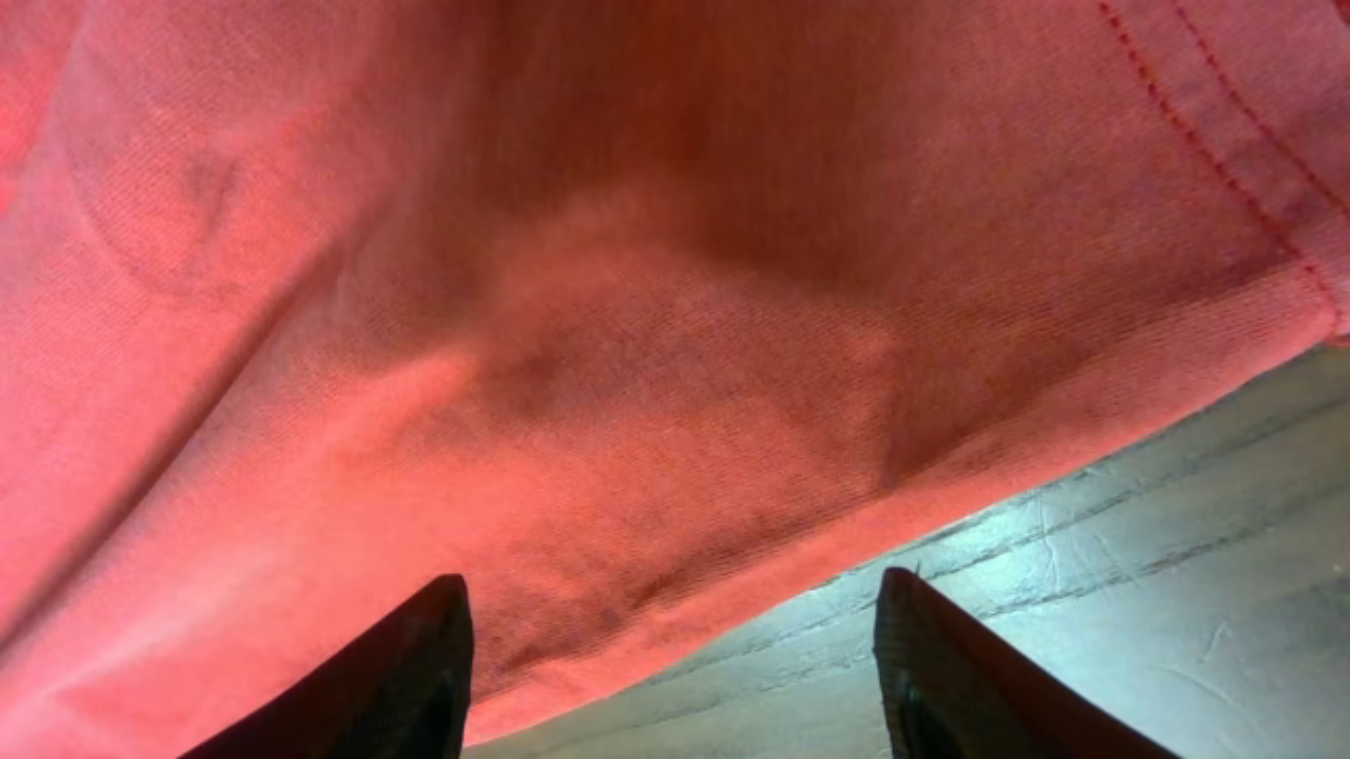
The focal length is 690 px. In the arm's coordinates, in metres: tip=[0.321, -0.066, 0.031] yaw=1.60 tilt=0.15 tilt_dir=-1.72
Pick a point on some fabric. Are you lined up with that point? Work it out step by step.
Fabric: at (593, 304)
Where the gripper would land: (698, 483)
Gap right in the image ≈ -0.020 m
Gap up in the image ≈ 0.034 m
Image right, in the arm's axes = (cos(yaw), sin(yaw)) = (cos(1.60), sin(1.60)) = (-0.029, 1.000)
Image up, in the arm's axes = (-sin(yaw), cos(yaw)) = (-1.000, -0.029)
Move = gap right × image right + gap up × image up = -0.020 × (-0.029, 1.000) + 0.034 × (-1.000, -0.029) = (-0.033, -0.021) m
Goal = tip + move = (0.321, -0.066) + (-0.033, -0.021) = (0.288, -0.087) m
Length of the move = √((-0.033)² + (-0.021)²) = 0.039 m
Lined up (within 0.02 m)? 0.039 ≥ 0.02, so no
